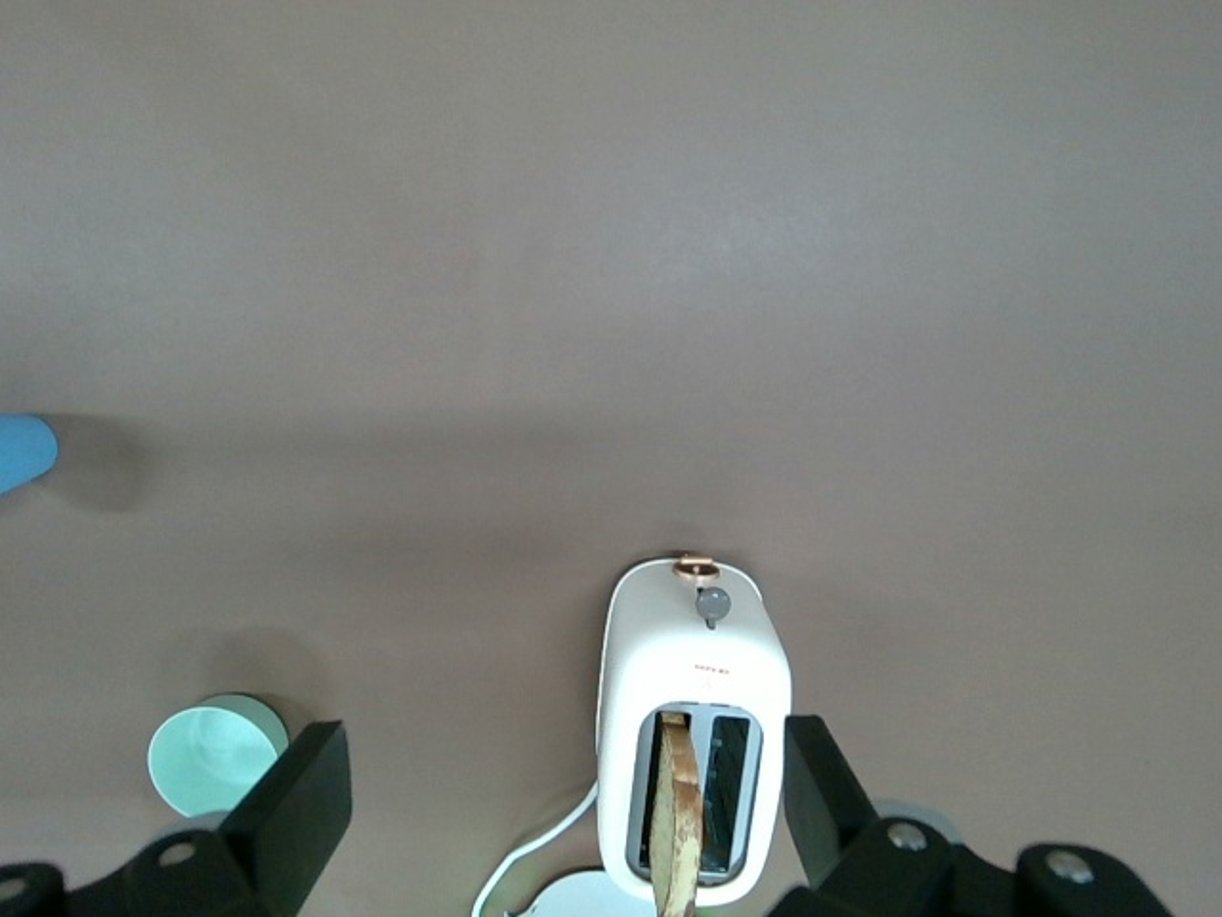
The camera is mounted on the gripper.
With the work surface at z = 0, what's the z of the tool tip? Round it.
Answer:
0.49 metres
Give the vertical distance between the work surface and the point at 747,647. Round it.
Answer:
0.16 metres
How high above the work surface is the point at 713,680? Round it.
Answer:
0.17 metres
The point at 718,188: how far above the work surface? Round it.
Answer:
0.00 metres
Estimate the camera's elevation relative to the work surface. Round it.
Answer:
0.64 metres
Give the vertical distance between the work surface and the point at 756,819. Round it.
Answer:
0.16 metres
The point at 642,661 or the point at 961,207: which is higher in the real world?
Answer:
the point at 642,661
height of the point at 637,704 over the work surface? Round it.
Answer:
0.17 metres
